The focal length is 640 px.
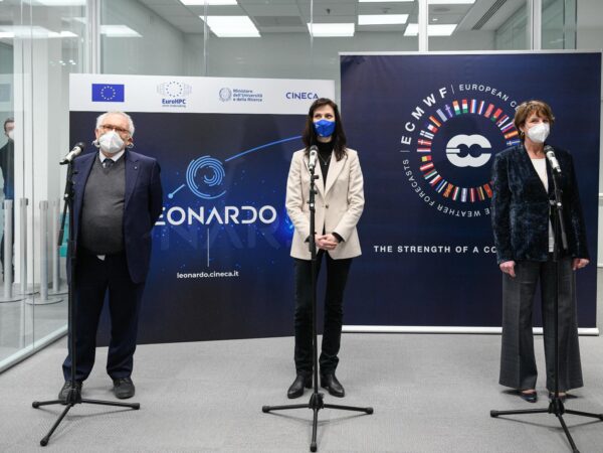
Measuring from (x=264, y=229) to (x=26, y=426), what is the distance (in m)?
2.13

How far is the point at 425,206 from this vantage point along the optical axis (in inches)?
195

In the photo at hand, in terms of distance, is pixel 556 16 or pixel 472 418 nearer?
pixel 472 418

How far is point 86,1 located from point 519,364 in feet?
15.0

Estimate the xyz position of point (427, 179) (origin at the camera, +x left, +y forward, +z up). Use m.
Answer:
(-0.98, 4.93, 0.36)

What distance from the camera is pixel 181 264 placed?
461cm

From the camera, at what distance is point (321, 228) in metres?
3.48

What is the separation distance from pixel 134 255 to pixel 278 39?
2996 millimetres

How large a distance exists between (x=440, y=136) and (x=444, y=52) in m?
0.65

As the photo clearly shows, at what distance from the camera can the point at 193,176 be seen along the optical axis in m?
4.60

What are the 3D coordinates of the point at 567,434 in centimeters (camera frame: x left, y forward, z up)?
(-123, 294, -96)

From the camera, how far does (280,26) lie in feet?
18.8

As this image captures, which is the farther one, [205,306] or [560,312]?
[205,306]

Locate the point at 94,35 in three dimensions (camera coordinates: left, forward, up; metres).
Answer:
(1.83, 5.64, 1.69)

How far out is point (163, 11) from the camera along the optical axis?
5.79 meters

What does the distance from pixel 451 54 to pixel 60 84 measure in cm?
314

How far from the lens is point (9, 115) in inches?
165

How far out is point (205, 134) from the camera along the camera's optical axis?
15.1ft

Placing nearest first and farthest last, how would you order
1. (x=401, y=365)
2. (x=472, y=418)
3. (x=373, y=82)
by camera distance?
1. (x=472, y=418)
2. (x=401, y=365)
3. (x=373, y=82)

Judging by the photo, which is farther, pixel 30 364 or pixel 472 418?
pixel 30 364

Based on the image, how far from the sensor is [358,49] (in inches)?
222

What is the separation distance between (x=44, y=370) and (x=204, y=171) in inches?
67.3

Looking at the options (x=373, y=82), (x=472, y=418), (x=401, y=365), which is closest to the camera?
(x=472, y=418)
